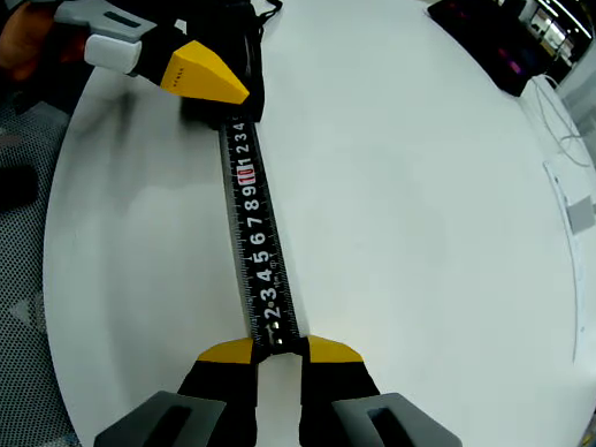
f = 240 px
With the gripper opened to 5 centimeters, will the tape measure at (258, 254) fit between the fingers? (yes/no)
Yes
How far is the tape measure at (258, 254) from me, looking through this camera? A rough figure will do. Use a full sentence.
From the look of it, the tape measure at (258, 254) is 12 centimeters from the camera.
